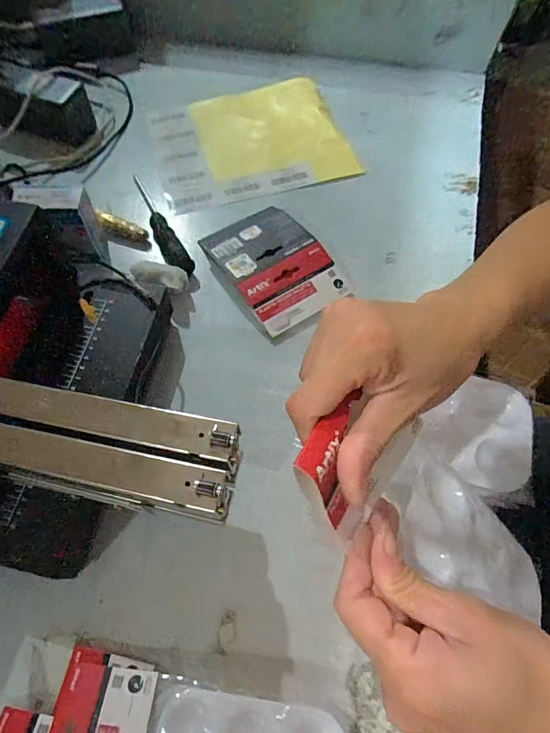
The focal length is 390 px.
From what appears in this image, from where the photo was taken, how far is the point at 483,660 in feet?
0.48

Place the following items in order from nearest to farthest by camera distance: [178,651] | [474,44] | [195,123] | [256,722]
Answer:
[256,722] < [178,651] < [195,123] < [474,44]

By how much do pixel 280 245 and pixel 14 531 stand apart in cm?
35.9

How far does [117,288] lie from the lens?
36.6 centimetres

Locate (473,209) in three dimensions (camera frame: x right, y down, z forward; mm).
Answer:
(221, -173, 502)

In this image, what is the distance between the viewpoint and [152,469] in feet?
0.72

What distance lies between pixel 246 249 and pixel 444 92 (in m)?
0.39

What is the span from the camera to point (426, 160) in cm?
54.4

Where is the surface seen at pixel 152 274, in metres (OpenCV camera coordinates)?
(-0.123, -0.088, 0.396)

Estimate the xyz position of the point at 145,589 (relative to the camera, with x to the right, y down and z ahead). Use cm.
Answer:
(-10.3, 17.8, 28.2)

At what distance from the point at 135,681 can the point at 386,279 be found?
426 mm

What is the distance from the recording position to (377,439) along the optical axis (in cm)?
18.0

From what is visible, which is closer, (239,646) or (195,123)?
(239,646)

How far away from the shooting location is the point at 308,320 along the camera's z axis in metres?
0.41

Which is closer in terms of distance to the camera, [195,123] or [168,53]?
[195,123]

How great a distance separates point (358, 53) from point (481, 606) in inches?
27.28

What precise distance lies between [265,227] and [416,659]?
0.41m

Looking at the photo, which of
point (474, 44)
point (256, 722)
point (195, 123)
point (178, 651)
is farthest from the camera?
point (474, 44)

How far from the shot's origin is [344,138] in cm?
55.4

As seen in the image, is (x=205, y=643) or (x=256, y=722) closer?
(x=256, y=722)

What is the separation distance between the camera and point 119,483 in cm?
21.6

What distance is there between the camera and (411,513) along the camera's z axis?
211 mm

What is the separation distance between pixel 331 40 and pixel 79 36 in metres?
0.34
